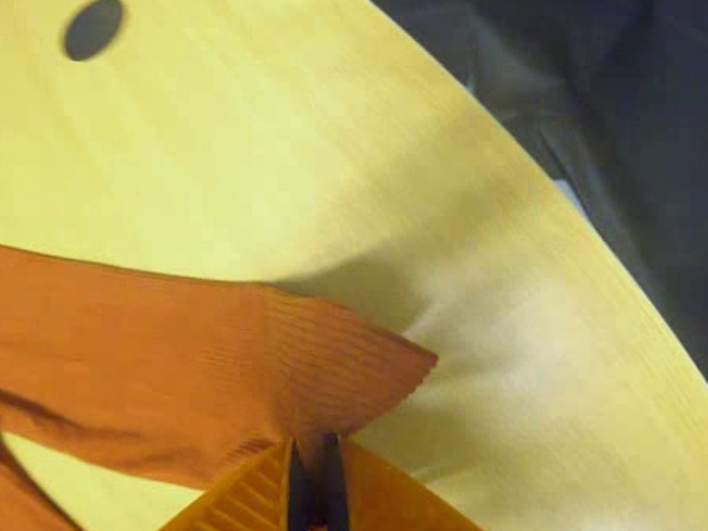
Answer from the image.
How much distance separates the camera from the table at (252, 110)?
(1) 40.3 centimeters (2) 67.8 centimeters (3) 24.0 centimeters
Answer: 3
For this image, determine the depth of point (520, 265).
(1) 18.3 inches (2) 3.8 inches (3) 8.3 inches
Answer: 3
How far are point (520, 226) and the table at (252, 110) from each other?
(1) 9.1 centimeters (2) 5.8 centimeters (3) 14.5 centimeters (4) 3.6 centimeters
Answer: 3
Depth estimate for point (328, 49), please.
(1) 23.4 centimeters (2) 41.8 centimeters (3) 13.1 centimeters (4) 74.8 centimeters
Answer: 1
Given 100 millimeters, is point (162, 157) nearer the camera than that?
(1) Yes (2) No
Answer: 2
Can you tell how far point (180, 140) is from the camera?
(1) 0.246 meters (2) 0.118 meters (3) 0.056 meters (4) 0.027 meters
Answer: 1
